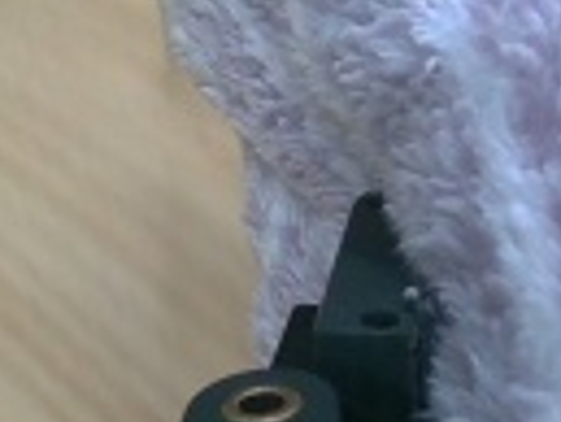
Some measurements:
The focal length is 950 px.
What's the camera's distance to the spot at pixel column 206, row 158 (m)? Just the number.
0.189
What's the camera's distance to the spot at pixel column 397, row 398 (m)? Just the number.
0.074
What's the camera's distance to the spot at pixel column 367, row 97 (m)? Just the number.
0.086
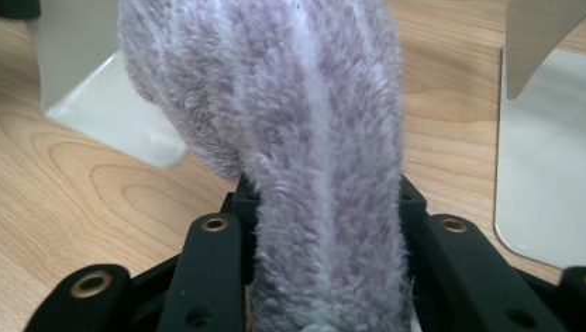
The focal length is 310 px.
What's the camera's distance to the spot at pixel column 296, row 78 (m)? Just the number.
0.065
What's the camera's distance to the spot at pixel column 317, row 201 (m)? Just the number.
0.065
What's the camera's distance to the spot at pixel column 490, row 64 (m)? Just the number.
0.178
